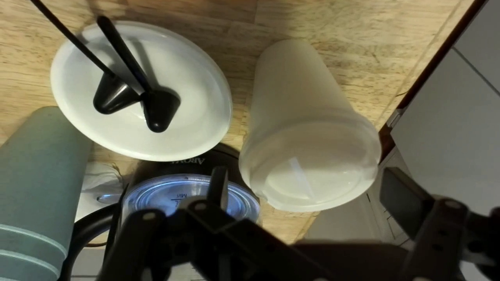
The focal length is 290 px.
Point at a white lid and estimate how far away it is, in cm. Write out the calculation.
Location: (309, 164)
Edges: (242, 177), (380, 151)
Size in the image = √((380 - 242)² + (177 - 151)²) = 140 px
True size ≈ 7.6 cm
Depth = focal length · true size / size in the image = 290 · 7.6 / 140 = 15.7 cm
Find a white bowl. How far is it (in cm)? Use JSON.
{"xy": [174, 61], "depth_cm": 23.9}
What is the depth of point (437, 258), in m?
0.08
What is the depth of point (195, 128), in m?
0.28
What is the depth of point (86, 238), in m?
0.31
